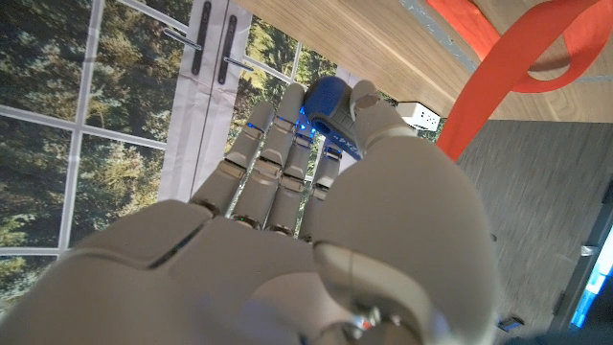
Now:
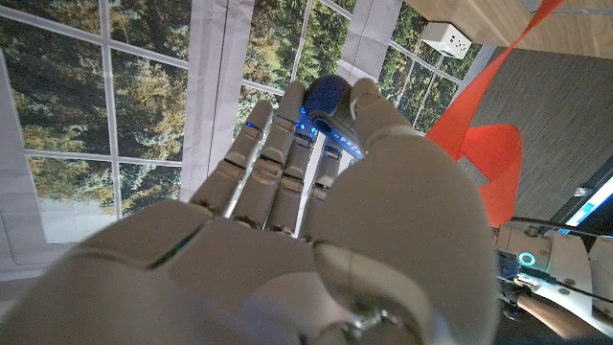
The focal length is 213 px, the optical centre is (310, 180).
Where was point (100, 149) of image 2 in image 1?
[45, 241]
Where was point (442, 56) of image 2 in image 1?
[416, 129]
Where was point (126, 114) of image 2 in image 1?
[88, 199]
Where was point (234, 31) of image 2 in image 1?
[216, 114]
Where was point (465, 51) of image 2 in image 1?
[435, 124]
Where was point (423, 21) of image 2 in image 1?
[394, 102]
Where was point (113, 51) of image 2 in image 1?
[85, 135]
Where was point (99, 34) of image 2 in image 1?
[72, 121]
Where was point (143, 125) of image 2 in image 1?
[105, 209]
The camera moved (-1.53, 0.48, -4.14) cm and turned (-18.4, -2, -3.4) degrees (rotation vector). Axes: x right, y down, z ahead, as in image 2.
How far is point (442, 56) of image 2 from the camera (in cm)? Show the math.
Match in image 1: (416, 129)
Lens distortion: small, but non-square pixels can throw off triangulation
Depth by eye ≈ 71.7 cm
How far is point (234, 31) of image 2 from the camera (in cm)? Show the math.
Match in image 1: (216, 114)
Lens distortion: small, but non-square pixels can throw off triangulation
Depth by eye ≈ 41.3 cm
